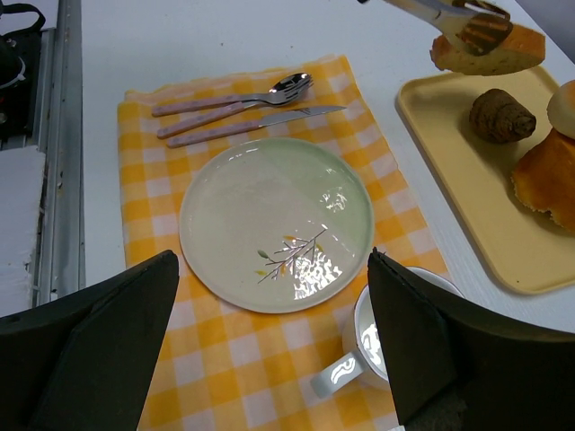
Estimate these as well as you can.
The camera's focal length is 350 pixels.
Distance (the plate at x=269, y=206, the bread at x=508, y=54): 0.302 m
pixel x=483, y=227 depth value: 0.391 m
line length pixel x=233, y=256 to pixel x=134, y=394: 0.261 m
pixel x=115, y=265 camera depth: 0.373 m
